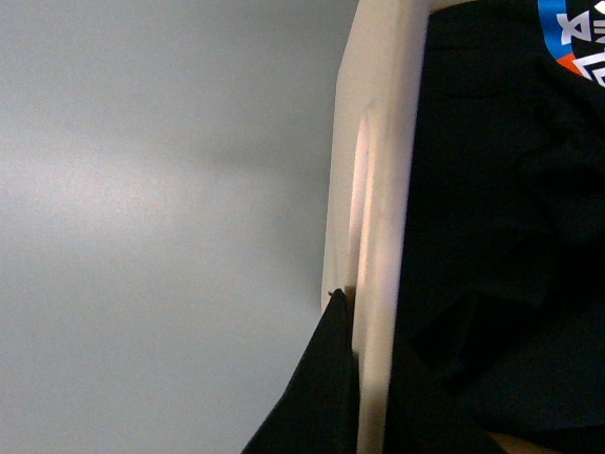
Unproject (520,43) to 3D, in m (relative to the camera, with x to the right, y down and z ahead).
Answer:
(0.116, -0.097, 0.220)

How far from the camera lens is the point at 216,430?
287mm

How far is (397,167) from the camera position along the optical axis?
6.4cm

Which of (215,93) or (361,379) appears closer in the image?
(361,379)

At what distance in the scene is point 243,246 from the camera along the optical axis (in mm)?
266

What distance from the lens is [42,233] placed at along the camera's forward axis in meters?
0.26

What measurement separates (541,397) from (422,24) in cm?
22.8

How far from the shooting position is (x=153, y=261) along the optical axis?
10.51 inches

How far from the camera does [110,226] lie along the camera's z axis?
0.26m

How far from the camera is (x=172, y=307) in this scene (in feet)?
0.89

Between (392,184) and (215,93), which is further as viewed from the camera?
(215,93)

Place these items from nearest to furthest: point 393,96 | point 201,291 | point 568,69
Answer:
point 393,96, point 568,69, point 201,291

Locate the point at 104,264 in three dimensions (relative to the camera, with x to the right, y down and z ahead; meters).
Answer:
(-0.126, 0.024, 0.267)

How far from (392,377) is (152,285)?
23.0cm

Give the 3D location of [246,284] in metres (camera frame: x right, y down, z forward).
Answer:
(-0.036, 0.037, 0.270)

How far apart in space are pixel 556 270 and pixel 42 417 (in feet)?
1.11

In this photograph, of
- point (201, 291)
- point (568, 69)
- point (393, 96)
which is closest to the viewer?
point (393, 96)

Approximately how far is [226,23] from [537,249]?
0.22 m

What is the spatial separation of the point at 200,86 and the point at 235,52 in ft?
0.10

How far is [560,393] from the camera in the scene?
222mm

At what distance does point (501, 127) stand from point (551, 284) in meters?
0.09

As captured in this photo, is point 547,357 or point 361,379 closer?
point 361,379

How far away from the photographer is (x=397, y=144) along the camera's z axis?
0.06m
